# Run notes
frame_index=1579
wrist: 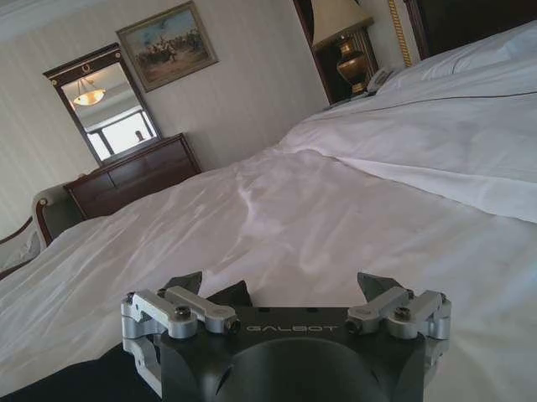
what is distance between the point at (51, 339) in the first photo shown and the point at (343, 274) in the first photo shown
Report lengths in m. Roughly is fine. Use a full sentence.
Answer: The actual distance between the point at (51, 339) in the first photo shown and the point at (343, 274) in the first photo shown is close to 0.4m.
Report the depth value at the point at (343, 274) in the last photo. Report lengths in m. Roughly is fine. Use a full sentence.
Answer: From the lens, the point at (343, 274) in the last photo is about 0.3m away.
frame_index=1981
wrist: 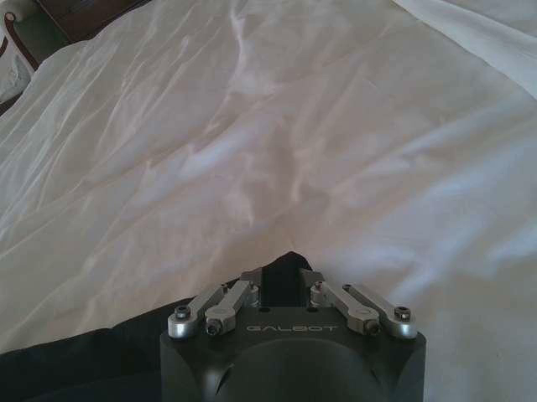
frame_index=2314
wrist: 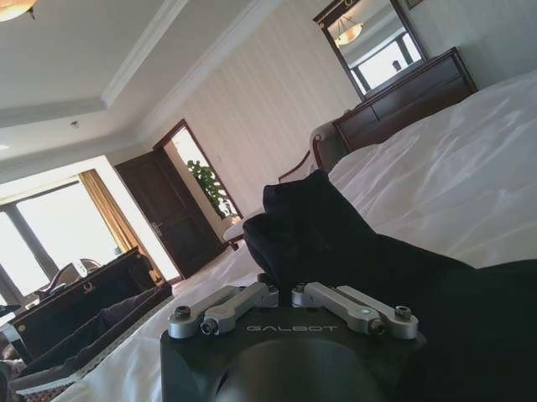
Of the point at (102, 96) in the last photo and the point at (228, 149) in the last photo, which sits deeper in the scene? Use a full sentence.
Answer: Comparing the point at (228, 149) in the last photo and the point at (102, 96) in the last photo, the more distant object is the point at (228, 149) in the last photo.
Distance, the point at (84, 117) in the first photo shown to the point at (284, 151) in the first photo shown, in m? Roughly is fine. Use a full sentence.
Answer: The segment joining the point at (84, 117) in the first photo shown and the point at (284, 151) in the first photo shown has a length of 2.7m.
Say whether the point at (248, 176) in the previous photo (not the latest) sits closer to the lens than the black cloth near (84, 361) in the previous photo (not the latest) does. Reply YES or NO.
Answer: NO
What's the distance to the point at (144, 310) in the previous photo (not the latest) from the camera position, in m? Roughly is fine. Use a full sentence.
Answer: The distance from the camera to the point at (144, 310) in the previous photo (not the latest) comes out to 0.3m.
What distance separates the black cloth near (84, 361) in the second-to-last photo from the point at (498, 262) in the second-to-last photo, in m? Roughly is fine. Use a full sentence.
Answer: The Euclidean distance from the black cloth near (84, 361) in the second-to-last photo to the point at (498, 262) in the second-to-last photo measures 0.3m.
